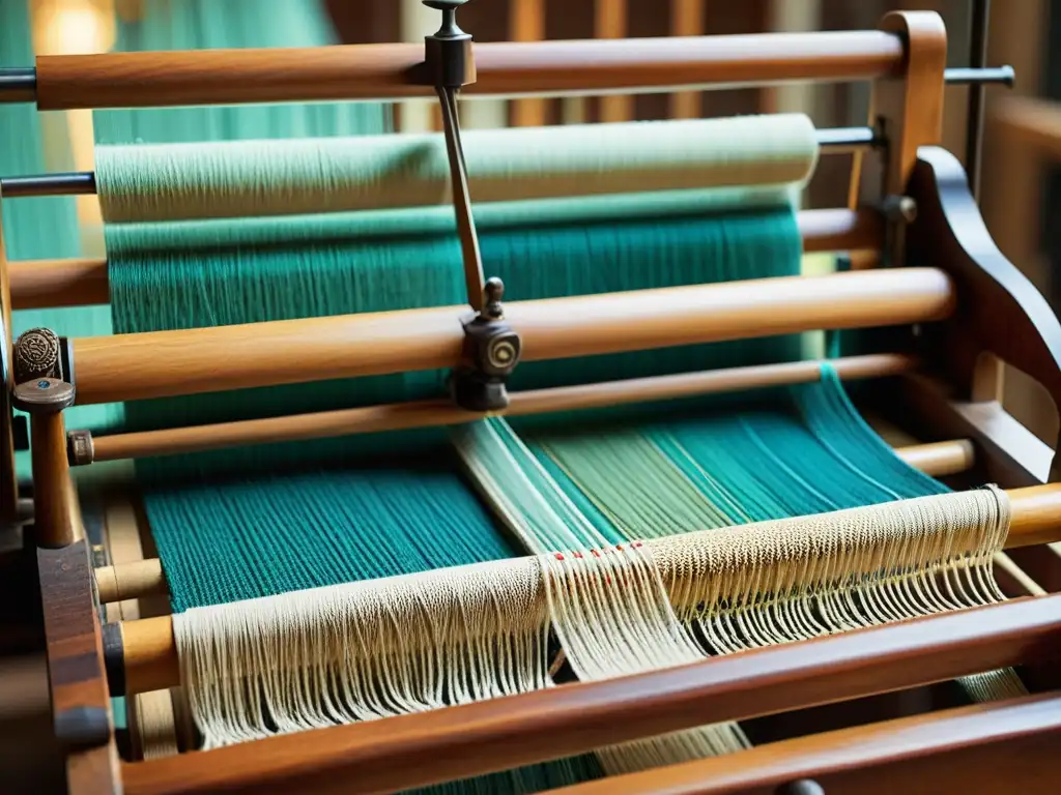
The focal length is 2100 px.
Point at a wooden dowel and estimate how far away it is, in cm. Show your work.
Pixel: (531, 319)
Edges: (79, 370), (951, 288)
Size in the image = √((951 - 79)² + (370 - 288)²) = 876 px
Physical size ≈ 74.5 cm
Depth = focal length · physical size / size in the image = 2100 · 74.5 / 876 = 178.6 cm
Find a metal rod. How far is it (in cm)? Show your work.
Pixel: (461, 199)
Edges: (445, 88), (479, 311)
Size in the image = √((479 - 445)² + (311 - 88)²) = 226 px
Physical size ≈ 19.3 cm
Depth = focal length · physical size / size in the image = 2100 · 19.3 / 226 = 179.3 cm
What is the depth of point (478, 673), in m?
1.600
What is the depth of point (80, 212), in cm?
189.4
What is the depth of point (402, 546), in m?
1.703
